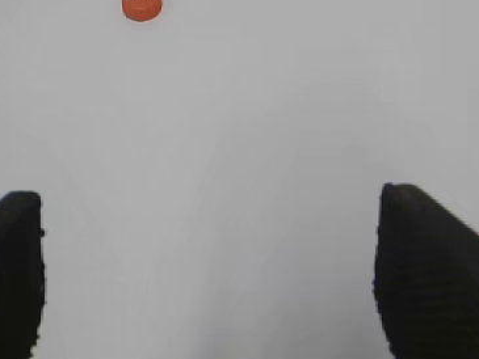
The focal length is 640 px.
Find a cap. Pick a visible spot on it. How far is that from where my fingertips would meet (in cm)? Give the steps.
Where the fingertips would meet: at (212, 237), depth ≈ 12.1 cm
Cap: at (139, 1), depth ≈ 47.8 cm
Forward = object depth - fingertip depth = 47.8 - 12.1 = 35.7 cm
Right of the fingertips ≈ -5.7 cm
Down from the fingertips ≈ -10.1 cm
Distance = √(forward² + right² + down²) = √(35.7² + (-5.7)² + (-10.1)²) = 37.5 cm
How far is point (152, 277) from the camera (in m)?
0.369
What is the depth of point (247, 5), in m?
0.497
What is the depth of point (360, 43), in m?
0.473
